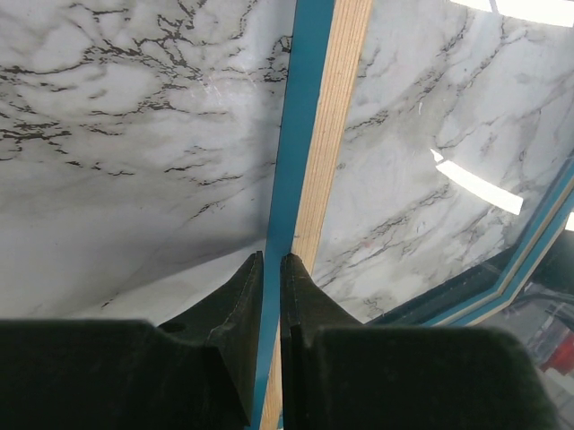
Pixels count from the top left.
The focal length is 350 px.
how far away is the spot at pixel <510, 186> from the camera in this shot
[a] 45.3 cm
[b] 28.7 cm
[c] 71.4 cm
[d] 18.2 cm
b
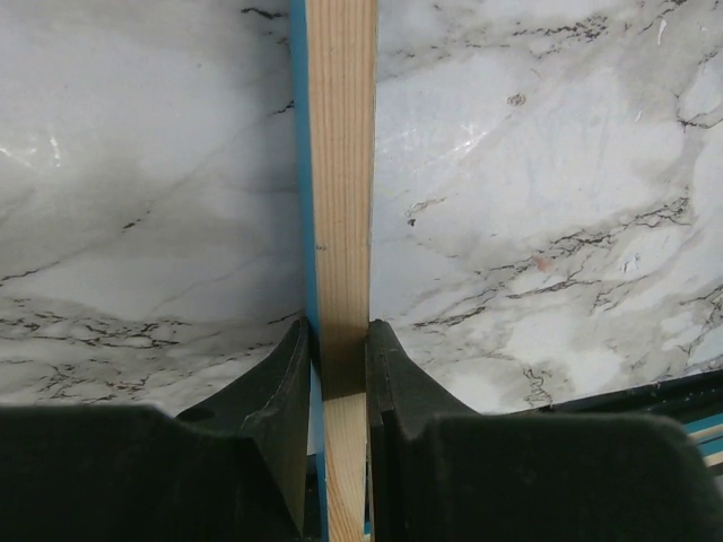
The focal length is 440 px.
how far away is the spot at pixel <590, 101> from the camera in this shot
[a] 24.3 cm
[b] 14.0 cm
b
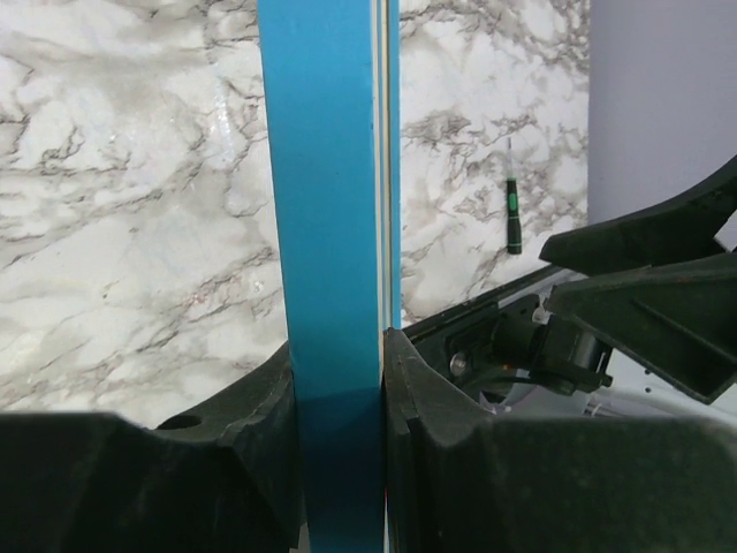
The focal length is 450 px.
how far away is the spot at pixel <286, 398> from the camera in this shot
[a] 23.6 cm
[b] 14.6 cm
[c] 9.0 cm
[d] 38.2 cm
c
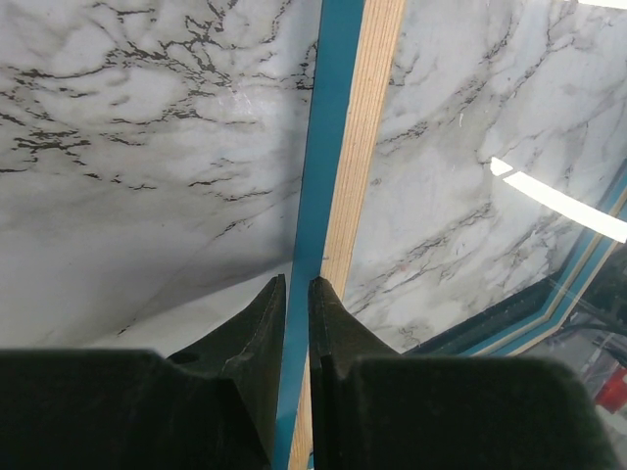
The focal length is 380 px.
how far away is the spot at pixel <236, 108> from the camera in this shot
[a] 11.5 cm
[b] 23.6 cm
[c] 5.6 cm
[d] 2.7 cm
a
